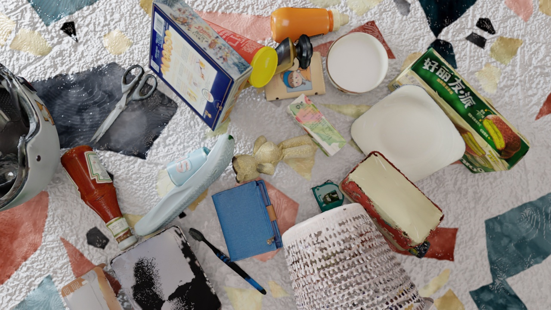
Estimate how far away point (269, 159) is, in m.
0.69
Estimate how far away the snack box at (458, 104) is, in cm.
70.7
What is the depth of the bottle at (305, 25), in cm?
74.8
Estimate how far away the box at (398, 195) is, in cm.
69.4
